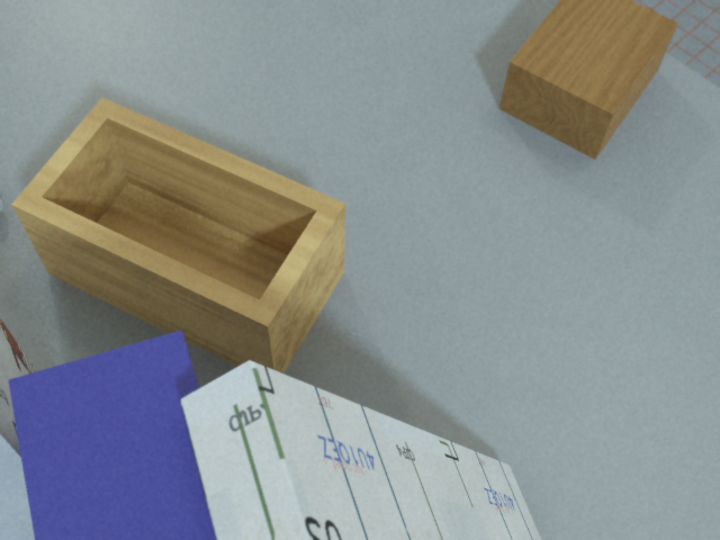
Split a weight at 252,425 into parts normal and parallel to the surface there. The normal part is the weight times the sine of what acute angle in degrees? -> 60°
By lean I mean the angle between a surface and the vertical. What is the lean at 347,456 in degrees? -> 30°
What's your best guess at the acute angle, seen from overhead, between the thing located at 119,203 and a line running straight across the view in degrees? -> 27°
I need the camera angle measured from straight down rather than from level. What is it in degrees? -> 30°
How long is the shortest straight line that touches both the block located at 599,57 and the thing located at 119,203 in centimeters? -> 8.6 cm
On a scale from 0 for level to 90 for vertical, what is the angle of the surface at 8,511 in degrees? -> 90°
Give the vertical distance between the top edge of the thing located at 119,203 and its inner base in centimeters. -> 3.3 cm
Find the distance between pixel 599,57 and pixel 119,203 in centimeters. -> 16.3 cm
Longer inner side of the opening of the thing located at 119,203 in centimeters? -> 7.0 cm
